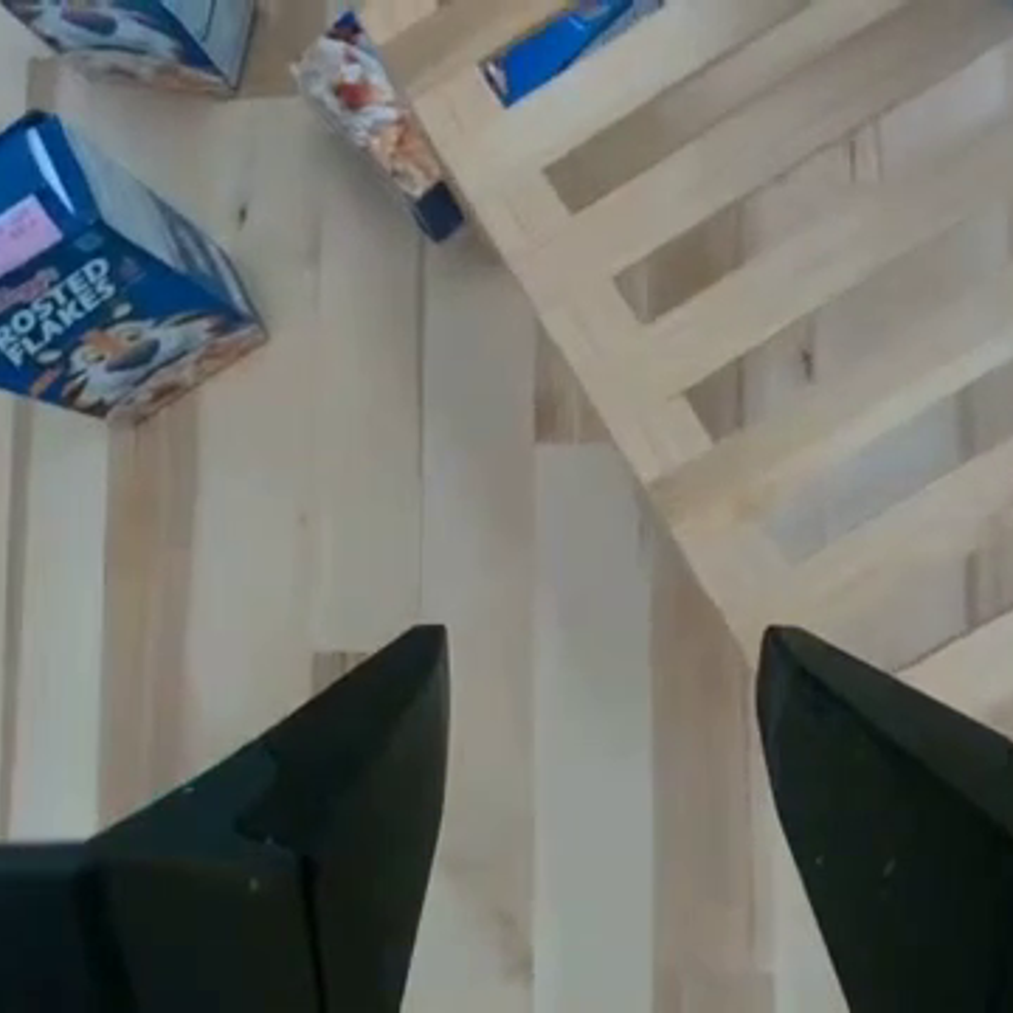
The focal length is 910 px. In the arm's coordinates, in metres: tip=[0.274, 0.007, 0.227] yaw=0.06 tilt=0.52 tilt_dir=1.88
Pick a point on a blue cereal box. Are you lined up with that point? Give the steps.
Blue cereal box: pixel (46, 285)
Spot straight below the gripper: (634, 649)
Gap right in the picture ~ -0.166 m
Gap up in the picture ~ 0.104 m
Picture right, in the arm's axes = (cos(yaw), sin(yaw)) = (cos(0.06), sin(0.06)) = (0.998, 0.060)
Picture up, in the arm's axes = (-sin(yaw), cos(yaw)) = (-0.060, 0.998)
Move = gap right * picture right + gap up * picture up = -0.166 * (0.998, 0.060) + 0.104 * (-0.060, 0.998) = (-0.172, 0.094) m
Target = tip + move = (0.274, 0.007) + (-0.172, 0.094) = (0.102, 0.101) m
Length of the move = sqrt((-0.172)**2 + 0.094**2) = 0.196 m
Lined up (within 0.02 m)? 0.196 >= 0.02, so no
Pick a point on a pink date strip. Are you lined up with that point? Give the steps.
Pink date strip: pixel (21, 234)
Spot straight below the gripper: (634, 649)
Gap right in the picture ~ -0.162 m
Gap up in the picture ~ 0.111 m
Picture right, in the arm's axes = (cos(yaw), sin(yaw)) = (cos(0.06), sin(0.06)) = (0.998, 0.060)
Picture up, in the arm's axes = (-sin(yaw), cos(yaw)) = (-0.060, 0.998)
Move = gap right * picture right + gap up * picture up = -0.162 * (0.998, 0.060) + 0.111 * (-0.060, 0.998) = (-0.168, 0.101) m
Target = tip + move = (0.274, 0.007) + (-0.168, 0.101) = (0.106, 0.108) m
Length of the move = sqrt((-0.168)**2 + 0.101**2) = 0.196 m
Lined up (within 0.02 m)? 0.196 >= 0.02, so no
